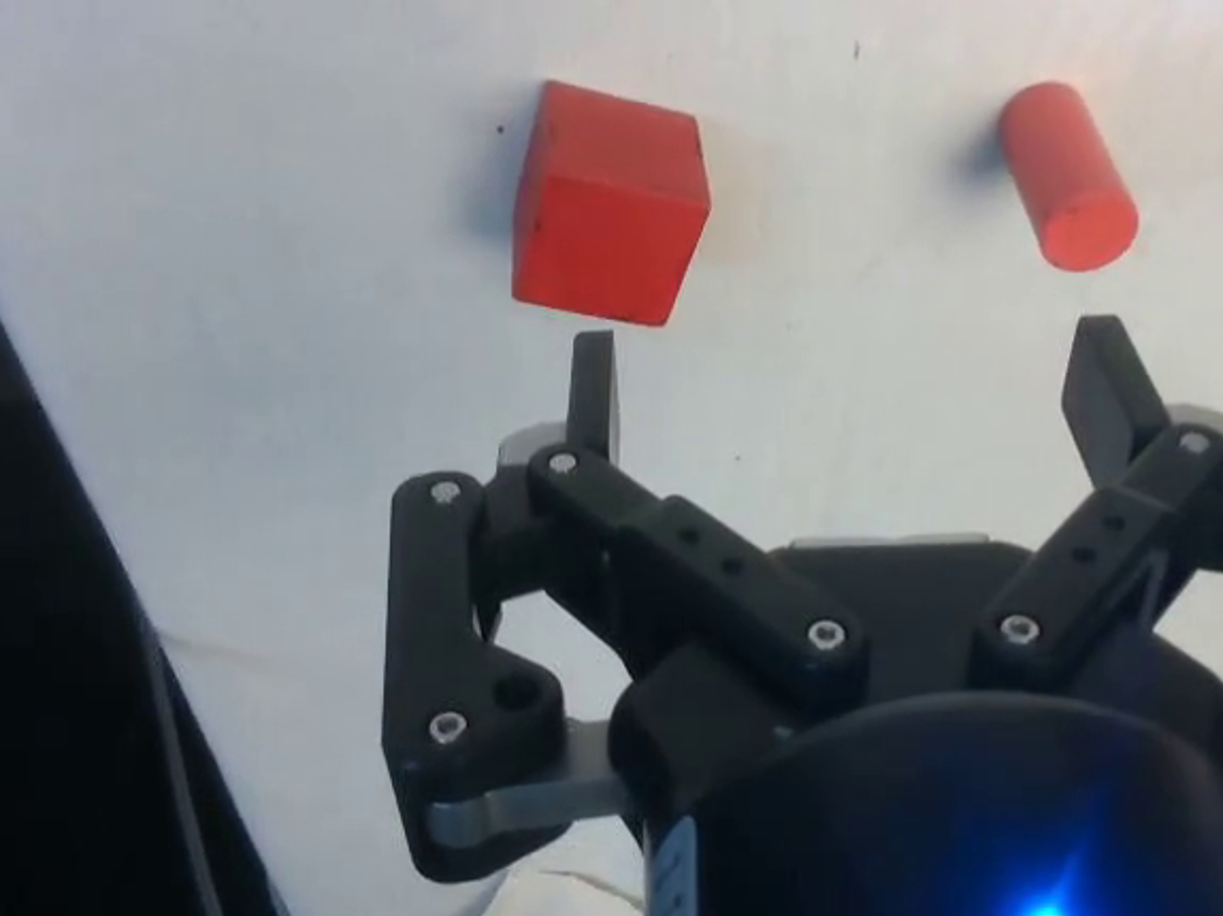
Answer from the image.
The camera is 14.9 inches above the table.
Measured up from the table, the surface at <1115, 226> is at 2.4 inches.
